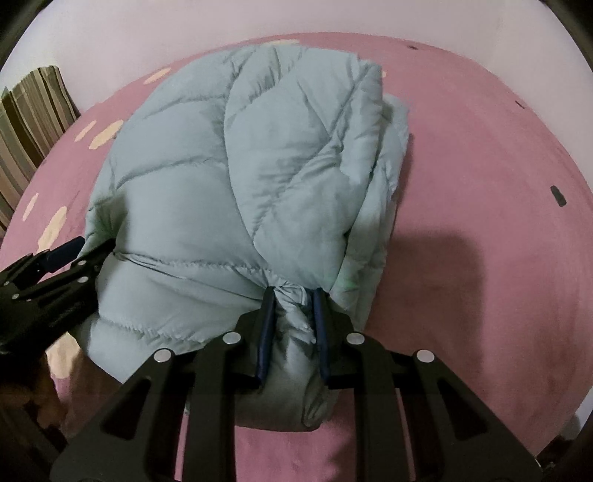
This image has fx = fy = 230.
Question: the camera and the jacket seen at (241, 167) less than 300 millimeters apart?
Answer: yep

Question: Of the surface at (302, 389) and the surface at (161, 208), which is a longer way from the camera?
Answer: the surface at (161, 208)

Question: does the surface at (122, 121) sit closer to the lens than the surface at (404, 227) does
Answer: nope

